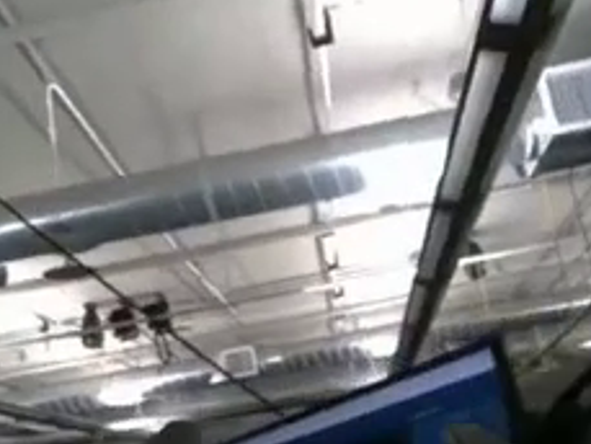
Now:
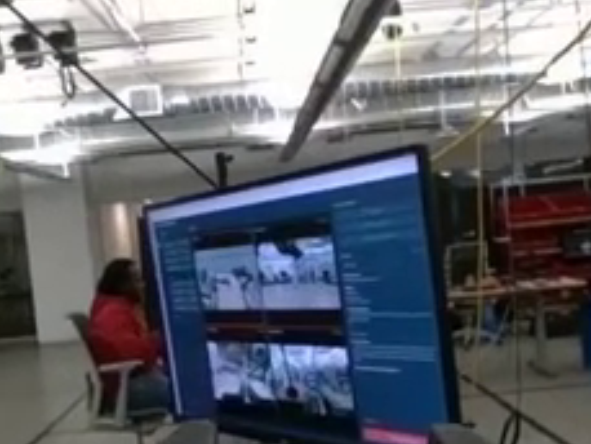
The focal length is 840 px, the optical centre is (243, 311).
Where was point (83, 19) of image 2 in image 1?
[175, 290]
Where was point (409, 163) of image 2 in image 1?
[485, 359]
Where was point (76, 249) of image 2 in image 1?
out of view
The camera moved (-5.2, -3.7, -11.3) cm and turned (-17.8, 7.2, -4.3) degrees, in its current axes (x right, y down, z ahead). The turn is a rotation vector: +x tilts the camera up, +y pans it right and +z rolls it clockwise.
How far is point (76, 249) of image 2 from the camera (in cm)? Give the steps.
In image 1: out of view, so can't triangulate
Depth ≈ 603.1 cm
